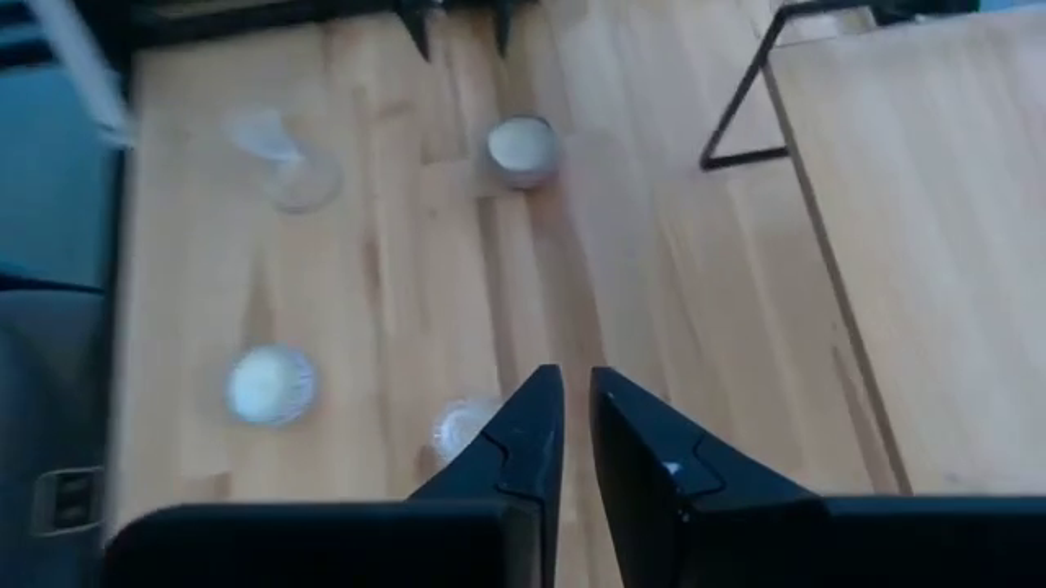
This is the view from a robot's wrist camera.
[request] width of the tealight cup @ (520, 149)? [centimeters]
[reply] Just about 6 centimeters.
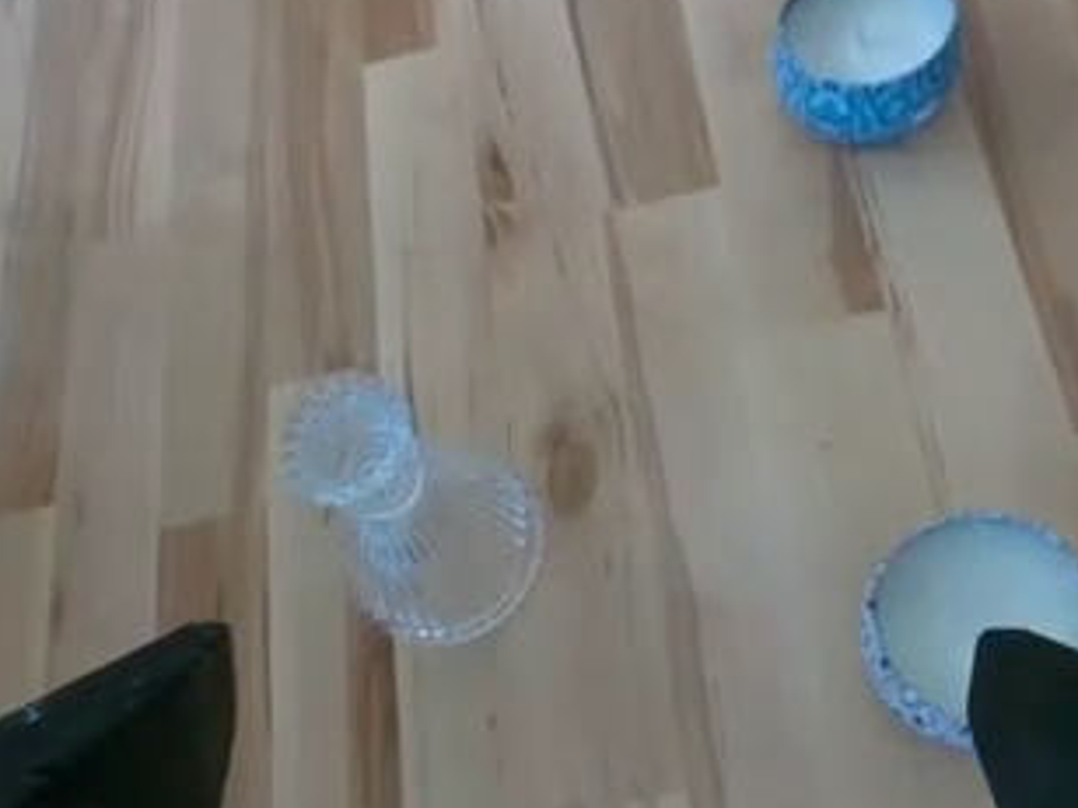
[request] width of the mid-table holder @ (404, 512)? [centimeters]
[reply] Just about 6 centimeters.
